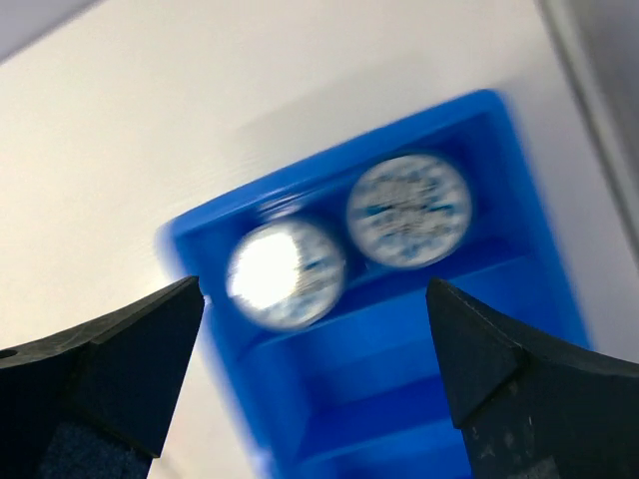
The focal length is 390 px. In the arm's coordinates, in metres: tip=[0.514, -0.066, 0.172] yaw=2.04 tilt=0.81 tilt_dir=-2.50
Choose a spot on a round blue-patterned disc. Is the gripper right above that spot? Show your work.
Round blue-patterned disc: at (409, 214)
Going straight down, the gripper lands at: (344, 258)
Offset right in the picture ≈ 0.037 m
Offset up in the picture ≈ 0.026 m
Picture right, in the arm's axes = (cos(yaw), sin(yaw)) = (cos(2.04), sin(2.04)) = (-0.452, 0.892)
Picture up, in the arm's axes = (-sin(yaw), cos(yaw)) = (-0.892, -0.452)
Move = offset right * picture right + offset up * picture up = 0.037 * (-0.452, 0.892) + 0.026 * (-0.892, -0.452) = (-0.040, 0.021) m
New position = tip + move = (0.514, -0.066) + (-0.040, 0.021) = (0.474, -0.045) m
Length of the move = sqrt((-0.040)^2 + 0.021^2) = 0.045 m
Lined up (within 0.02 m)? 0.045 >= 0.02, so no
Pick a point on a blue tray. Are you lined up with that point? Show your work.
Blue tray: at (342, 399)
Going straight down, the gripper lands at: (344, 258)
Offset right in the picture ≈ -0.011 m
Offset up in the picture ≈ -0.120 m
Picture right, in the arm's axes = (cos(yaw), sin(yaw)) = (cos(2.04), sin(2.04)) = (-0.452, 0.892)
Picture up, in the arm's axes = (-sin(yaw), cos(yaw)) = (-0.892, -0.452)
Move = offset right * picture right + offset up * picture up = -0.011 * (-0.452, 0.892) + (-0.120) * (-0.892, -0.452) = (0.112, 0.044) m
New position = tip + move = (0.514, -0.066) + (0.112, 0.044) = (0.626, -0.022) m
Length of the move = sqrt(0.112^2 + 0.044^2) = 0.120 m
Lined up (within 0.02 m)? 0.120 >= 0.02, so no
